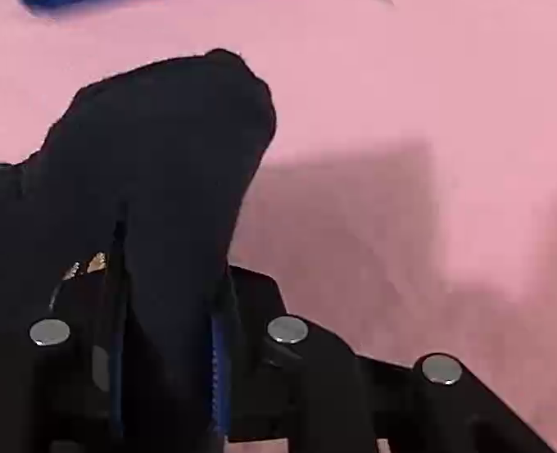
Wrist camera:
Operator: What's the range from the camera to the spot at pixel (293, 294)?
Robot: around 7.6 in
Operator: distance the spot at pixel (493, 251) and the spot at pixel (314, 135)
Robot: around 3.8 in
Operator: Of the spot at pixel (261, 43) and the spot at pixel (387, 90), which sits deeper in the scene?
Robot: the spot at pixel (261, 43)
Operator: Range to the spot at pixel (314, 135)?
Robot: around 8.9 in
